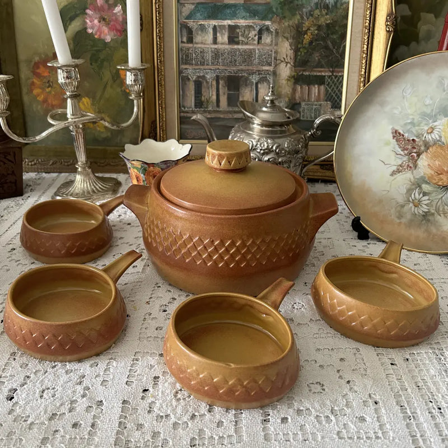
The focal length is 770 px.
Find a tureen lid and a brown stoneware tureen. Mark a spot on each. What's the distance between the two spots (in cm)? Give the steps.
Tureen lid: pixel (228, 182), depth ≈ 108.5 cm
Brown stoneware tureen: pixel (228, 220), depth ≈ 103.5 cm
Difference in the image plane ≈ 5.4 cm
Depth difference = 108.5 - 103.5 = 5.0 cm
Total distance = √(difference in the image plane² + depth difference²) = √(5.4² + 5.0²) = 7.4 cm
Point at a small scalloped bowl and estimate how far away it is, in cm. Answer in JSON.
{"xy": [153, 158], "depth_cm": 140.9}
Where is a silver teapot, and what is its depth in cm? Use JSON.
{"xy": [273, 133], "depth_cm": 128.8}
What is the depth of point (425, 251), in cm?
120.8
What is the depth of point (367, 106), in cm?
124.7
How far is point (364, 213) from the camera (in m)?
1.253
